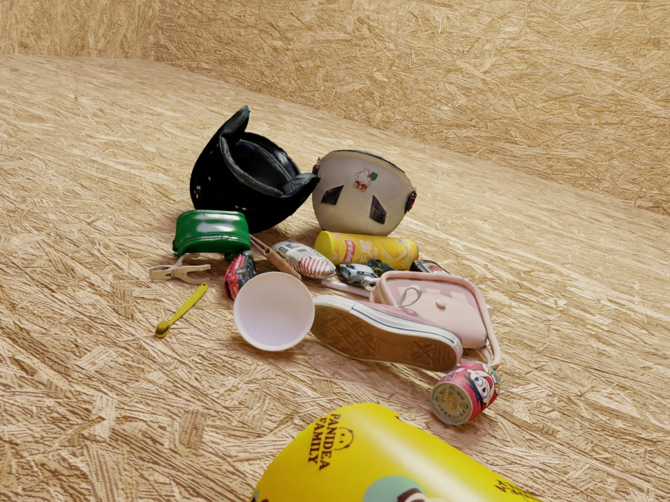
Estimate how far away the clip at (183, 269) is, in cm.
109.9
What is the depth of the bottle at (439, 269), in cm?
126.0
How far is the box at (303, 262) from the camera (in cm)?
123.8
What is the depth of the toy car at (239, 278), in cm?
109.7
